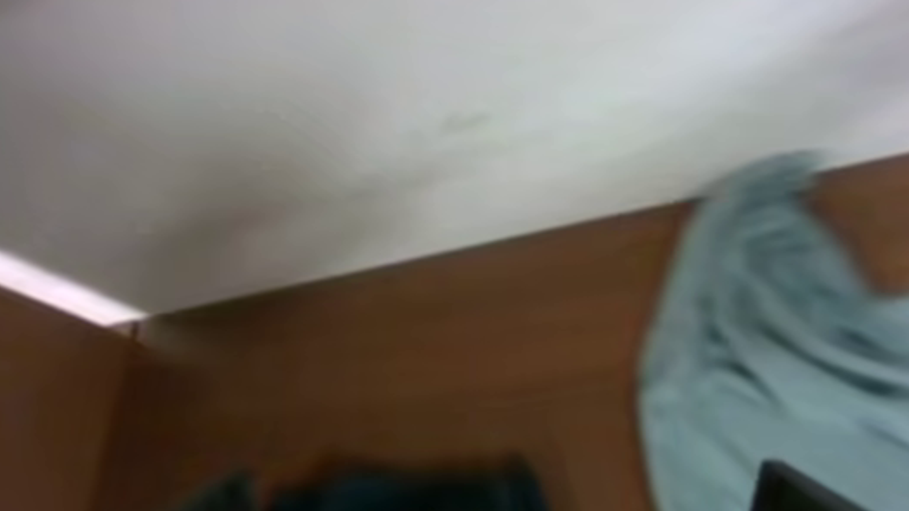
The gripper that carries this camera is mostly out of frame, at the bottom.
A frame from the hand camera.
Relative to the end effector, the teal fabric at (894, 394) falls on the right.
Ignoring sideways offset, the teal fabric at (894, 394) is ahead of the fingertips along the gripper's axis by 26.3 centimetres.
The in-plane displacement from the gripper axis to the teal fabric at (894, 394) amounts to 28.1 centimetres to the right and 17.2 centimetres down.
